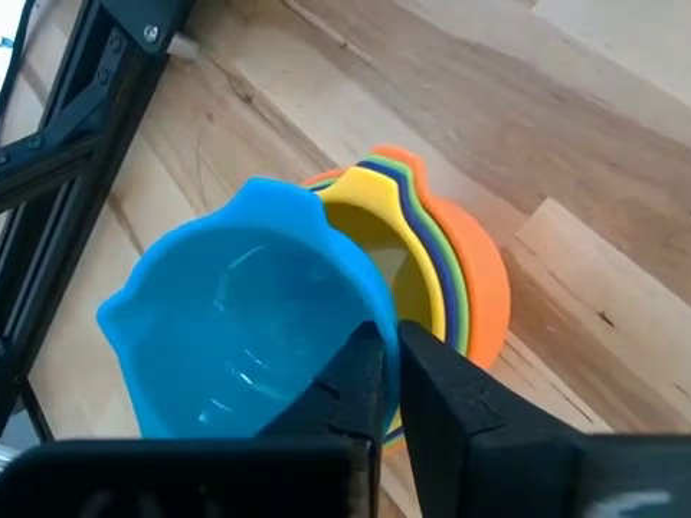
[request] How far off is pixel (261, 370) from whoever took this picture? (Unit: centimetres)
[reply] 12.8 centimetres
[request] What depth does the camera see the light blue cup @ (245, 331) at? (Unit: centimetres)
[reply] 12.8 centimetres
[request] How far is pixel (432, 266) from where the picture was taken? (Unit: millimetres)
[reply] 119 millimetres
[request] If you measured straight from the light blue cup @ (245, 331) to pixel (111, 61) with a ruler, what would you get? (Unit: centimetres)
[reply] 22.5 centimetres
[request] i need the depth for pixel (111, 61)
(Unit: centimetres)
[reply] 27.0 centimetres
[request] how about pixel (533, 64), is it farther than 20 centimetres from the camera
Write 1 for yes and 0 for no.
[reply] 0
